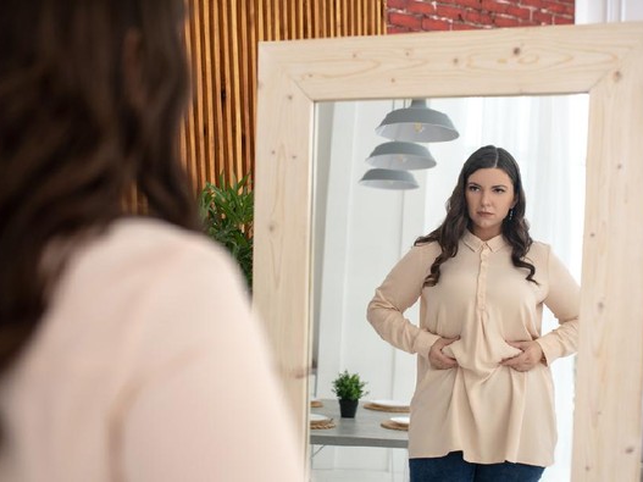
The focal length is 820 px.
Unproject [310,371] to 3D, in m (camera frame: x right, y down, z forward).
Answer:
(-0.03, 0.35, 2.24)

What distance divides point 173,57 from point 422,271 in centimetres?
145

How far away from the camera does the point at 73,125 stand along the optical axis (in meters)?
0.63

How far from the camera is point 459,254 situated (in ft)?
6.62

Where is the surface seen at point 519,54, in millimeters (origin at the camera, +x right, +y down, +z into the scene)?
(474, -448, 1956)

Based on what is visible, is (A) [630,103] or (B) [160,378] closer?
(B) [160,378]

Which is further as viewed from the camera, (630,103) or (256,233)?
(256,233)

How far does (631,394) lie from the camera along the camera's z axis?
6.16 feet

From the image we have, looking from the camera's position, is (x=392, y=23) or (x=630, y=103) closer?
(x=630, y=103)

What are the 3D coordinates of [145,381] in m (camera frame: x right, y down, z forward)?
(-0.12, 0.10, 0.58)

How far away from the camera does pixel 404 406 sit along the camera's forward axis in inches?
82.4

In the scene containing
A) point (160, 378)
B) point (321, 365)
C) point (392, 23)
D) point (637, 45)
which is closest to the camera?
point (160, 378)

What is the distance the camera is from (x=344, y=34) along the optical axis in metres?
4.25

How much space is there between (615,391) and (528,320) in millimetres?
255

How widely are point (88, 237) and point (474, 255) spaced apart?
1.50m

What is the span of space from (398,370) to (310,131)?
26.3 inches

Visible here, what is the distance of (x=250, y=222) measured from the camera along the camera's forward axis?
3126mm

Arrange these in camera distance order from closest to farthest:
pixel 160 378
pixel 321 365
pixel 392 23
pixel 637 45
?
pixel 160 378 < pixel 637 45 < pixel 321 365 < pixel 392 23

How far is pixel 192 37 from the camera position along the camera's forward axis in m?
3.70

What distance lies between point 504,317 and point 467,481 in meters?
0.41

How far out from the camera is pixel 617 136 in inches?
73.8

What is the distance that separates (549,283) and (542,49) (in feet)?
1.83

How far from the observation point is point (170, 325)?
0.58 m
